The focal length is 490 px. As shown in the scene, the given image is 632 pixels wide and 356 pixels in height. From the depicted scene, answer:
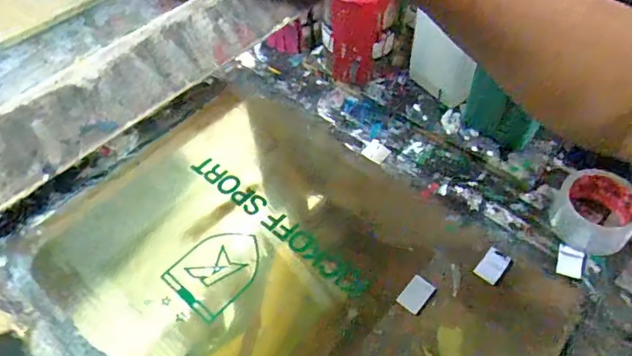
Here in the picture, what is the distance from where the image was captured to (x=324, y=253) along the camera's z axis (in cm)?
59.3

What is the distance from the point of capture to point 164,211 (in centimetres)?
76.1

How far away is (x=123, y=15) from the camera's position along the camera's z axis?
0.270 metres

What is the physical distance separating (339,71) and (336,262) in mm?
320

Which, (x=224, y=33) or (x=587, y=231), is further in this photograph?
(x=587, y=231)

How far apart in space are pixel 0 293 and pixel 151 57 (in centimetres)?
47.9

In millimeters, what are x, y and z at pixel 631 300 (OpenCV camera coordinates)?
(357, 138, 542)

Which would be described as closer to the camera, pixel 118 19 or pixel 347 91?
pixel 118 19

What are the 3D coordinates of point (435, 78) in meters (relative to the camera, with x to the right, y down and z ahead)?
(0.176, -0.147, 0.720)

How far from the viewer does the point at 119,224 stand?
28.03 inches

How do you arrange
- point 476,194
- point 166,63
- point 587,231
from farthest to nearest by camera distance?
point 476,194, point 587,231, point 166,63

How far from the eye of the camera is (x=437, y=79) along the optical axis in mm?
719

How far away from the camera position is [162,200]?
29.92 inches

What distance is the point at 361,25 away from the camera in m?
0.680

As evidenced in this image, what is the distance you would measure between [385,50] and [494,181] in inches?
9.68

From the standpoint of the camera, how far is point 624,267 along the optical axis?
0.558 m

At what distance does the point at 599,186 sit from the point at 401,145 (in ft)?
0.829

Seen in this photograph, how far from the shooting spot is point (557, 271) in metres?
0.566

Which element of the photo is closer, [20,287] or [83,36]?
[83,36]

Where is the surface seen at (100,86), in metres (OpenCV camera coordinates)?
(-0.102, -0.044, 0.238)

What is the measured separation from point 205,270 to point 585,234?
0.450m

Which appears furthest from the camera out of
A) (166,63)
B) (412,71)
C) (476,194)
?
(412,71)

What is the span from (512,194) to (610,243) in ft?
0.416
